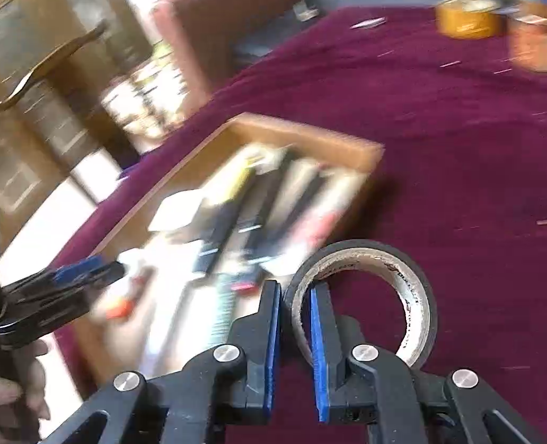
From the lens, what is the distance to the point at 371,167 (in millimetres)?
255

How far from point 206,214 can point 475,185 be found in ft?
0.862

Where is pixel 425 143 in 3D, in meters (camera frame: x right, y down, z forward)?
(0.151, -0.078, 0.293)

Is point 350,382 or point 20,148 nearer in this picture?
point 350,382

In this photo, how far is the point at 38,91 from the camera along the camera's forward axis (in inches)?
85.66

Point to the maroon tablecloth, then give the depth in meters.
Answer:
[495,186], 0.233 meters

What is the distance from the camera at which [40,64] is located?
0.660 m

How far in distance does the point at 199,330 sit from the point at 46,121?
3055mm

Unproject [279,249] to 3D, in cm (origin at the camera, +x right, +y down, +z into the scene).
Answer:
(0.5, 2.3, 27.0)

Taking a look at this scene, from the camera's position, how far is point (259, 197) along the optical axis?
1.038ft

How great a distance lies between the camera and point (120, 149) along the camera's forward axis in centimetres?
90.9

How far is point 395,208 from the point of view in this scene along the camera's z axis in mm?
261

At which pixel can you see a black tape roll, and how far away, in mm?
(411, 303), 112 mm

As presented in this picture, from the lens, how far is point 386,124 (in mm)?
331

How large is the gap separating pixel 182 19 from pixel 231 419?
1.427 m

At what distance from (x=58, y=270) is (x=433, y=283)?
1.072ft

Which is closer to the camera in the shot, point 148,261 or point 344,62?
point 148,261

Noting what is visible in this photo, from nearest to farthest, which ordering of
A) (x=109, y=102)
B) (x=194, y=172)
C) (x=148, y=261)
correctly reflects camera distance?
(x=148, y=261) < (x=194, y=172) < (x=109, y=102)

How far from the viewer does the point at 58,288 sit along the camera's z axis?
0.250 m
